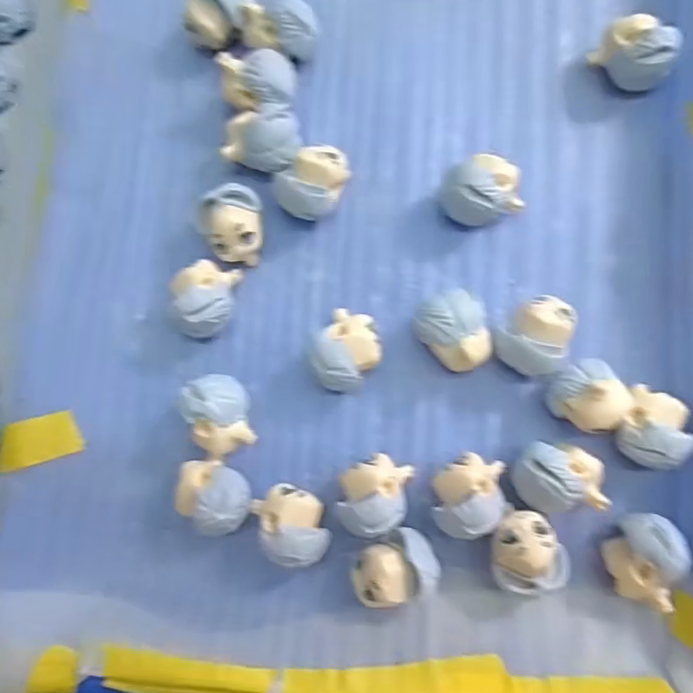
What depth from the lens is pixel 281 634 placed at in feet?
0.614

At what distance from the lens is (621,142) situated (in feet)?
0.704

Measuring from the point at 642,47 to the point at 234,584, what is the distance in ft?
0.796

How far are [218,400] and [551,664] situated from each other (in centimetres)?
14.0

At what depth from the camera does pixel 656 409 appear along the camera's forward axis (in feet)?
0.612

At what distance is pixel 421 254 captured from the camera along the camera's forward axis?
21.2cm

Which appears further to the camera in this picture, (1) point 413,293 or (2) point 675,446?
(1) point 413,293

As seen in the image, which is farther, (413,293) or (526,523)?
(413,293)

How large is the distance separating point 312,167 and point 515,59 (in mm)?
99

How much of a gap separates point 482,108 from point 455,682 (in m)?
0.206

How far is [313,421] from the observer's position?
21.0 centimetres

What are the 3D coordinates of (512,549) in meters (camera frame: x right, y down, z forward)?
(0.053, 0.065, 0.178)

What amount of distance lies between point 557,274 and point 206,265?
132mm

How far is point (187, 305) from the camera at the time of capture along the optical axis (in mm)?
195

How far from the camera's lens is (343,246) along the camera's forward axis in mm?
214

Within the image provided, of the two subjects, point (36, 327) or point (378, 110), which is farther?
point (378, 110)

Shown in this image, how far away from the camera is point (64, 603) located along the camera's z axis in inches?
7.35

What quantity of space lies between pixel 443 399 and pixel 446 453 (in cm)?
2.0

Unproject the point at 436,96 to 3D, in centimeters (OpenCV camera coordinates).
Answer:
(3.6, -9.9, 22.0)

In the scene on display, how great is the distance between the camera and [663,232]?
207 mm

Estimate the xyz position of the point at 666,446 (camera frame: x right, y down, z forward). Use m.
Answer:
(0.103, 0.032, 0.180)
